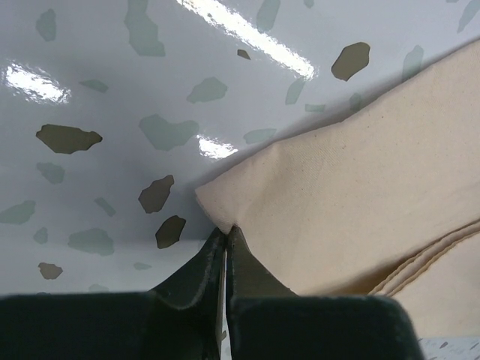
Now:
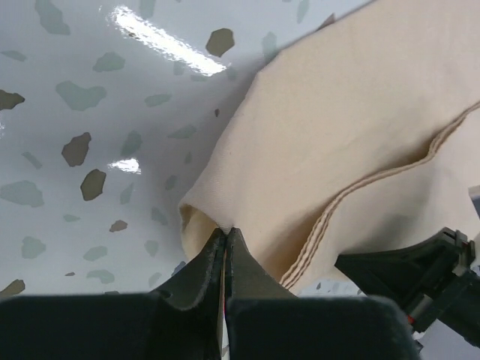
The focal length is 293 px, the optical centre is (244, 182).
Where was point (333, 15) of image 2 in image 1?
out of view
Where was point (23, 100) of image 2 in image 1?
[101, 139]
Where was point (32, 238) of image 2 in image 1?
[99, 285]
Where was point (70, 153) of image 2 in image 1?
[148, 198]
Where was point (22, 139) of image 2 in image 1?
[96, 183]
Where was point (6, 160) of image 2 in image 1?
[76, 207]
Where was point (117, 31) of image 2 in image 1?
[223, 49]
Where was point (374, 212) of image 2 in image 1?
out of view
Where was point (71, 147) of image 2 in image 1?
[150, 192]
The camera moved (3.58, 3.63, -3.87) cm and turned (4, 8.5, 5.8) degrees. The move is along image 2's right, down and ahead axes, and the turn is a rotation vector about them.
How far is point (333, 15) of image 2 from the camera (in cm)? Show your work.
Match in image 1: out of view, so can't triangulate
Depth: about 20.2 cm
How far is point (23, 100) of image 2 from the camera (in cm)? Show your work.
Match in image 1: (101, 139)
Lens distortion: small
Corrected for the turn = (101, 139) rotated by (-4, -8.5, -5.8) degrees = (41, 175)
Disparity in y = 175 - 100 = 75 px
Pixels from centre = 175 - 182 = -7 px
Depth = (focal length * move down - pixels from centre * move ahead) / disparity = (293 * 3.63 - (-7) * (-3.87)) / 75 = (1063.59 - 27.09) / 75 = 1036.5 / 75 = 13.8 cm
